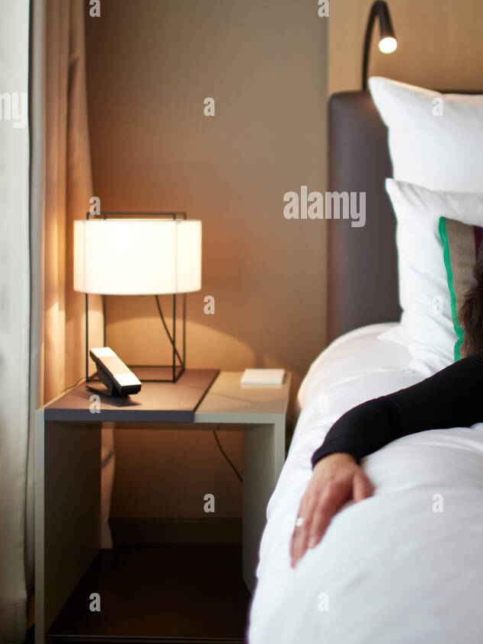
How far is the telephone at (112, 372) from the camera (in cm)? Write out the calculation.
Edge pixels: (94, 348), (130, 395)
Physical size across the view ≈ 14.8 cm
Size in pixels = √((130 - 94)² + (395 - 348)²) = 59 px
Focal length ≈ 690 px
Depth = focal length · physical size / size in pixels = 690 · 14.8 / 59 = 173.1 cm
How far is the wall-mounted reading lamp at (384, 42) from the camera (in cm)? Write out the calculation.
Edge pixels: (375, 0), (366, 89)
Physical size across the view ≈ 26.4 cm
Size in pixels = √((375 - 366)² + (89 - 0)²) = 89 px
Depth = focal length · physical size / size in pixels = 690 · 26.4 / 89 = 204.7 cm
